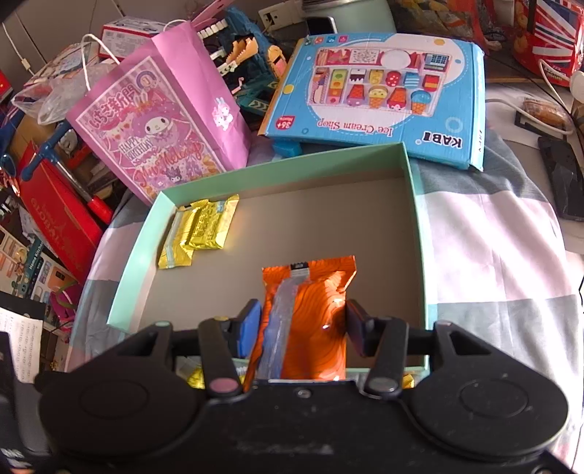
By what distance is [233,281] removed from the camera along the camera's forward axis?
320 mm

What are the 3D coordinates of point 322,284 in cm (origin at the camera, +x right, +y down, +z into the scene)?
(1.0, 2.1, 13.4)

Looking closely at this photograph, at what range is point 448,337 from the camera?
7.4 cm

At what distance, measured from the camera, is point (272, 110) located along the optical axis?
0.414 metres

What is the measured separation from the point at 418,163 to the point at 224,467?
0.361 m

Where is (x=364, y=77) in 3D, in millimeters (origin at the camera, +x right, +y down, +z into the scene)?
(94, -249, 351)

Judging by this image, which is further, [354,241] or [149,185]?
[149,185]

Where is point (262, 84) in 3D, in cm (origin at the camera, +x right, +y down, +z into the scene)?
(-8.2, -32.7, 49.7)

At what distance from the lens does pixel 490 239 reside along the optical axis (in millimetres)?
239

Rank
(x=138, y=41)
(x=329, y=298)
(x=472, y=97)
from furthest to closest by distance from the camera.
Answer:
(x=138, y=41)
(x=472, y=97)
(x=329, y=298)

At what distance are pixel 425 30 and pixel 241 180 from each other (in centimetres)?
61.7

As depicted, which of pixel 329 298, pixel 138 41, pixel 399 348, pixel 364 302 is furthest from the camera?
pixel 138 41

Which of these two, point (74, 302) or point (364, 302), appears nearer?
point (364, 302)

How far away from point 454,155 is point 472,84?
0.126 meters

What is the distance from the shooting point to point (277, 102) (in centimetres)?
41.2

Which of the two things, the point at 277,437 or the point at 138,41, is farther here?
the point at 138,41

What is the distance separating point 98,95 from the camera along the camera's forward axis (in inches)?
10.61

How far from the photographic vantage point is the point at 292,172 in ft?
1.120

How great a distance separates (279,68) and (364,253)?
534mm

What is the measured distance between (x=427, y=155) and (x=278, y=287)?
27.0cm

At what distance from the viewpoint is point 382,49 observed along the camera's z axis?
1.124ft

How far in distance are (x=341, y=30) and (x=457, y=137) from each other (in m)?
0.419

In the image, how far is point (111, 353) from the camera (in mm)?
58
